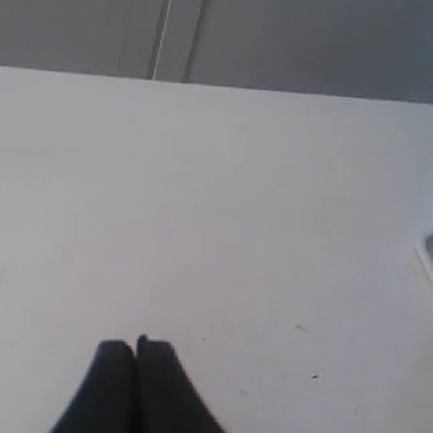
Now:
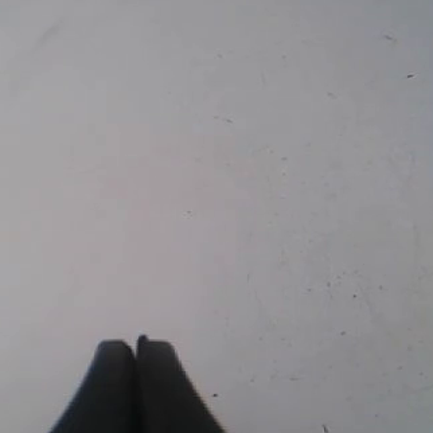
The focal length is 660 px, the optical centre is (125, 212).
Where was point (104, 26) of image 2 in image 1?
[39, 284]
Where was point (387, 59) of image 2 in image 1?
[291, 356]
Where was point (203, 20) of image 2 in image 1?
[132, 288]
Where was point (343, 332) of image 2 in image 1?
out of view
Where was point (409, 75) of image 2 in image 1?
[308, 378]
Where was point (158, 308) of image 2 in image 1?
out of view
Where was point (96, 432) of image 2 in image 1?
on the gripper
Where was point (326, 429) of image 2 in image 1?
out of view
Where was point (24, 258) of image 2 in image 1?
out of view
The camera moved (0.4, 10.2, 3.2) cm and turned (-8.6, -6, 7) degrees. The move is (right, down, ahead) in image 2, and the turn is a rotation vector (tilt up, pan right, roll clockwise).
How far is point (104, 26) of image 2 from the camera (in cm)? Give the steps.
Match in image 1: (39, 284)
Lens distortion: small
Without the rotation = (39, 284) rotated by (8.6, 6, -7) degrees = (112, 190)
Shift in y = 190 - 26 = 164 px
Pixels from centre = 190 - 212 = -22 px
Depth = (focal length * move down - pixels from centre * move ahead) / shift = (660 * 10.2 - (-22) * 3.2) / 164 = (6732 - (-70.4)) / 164 = 6802.4 / 164 = 41.5 cm
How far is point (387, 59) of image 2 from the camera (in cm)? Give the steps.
Match in image 1: (291, 356)
Lens distortion: small
Without the rotation = (291, 356) rotated by (8.6, 6, -7) degrees = (373, 232)
Shift in y = 232 - 59 = 173 px
Pixels from centre = 232 - 212 = 20 px
Depth = (focal length * move down - pixels from centre * move ahead) / shift = (660 * 10.2 - 20 * 3.2) / 173 = (6732 - 64) / 173 = 6668 / 173 = 38.5 cm
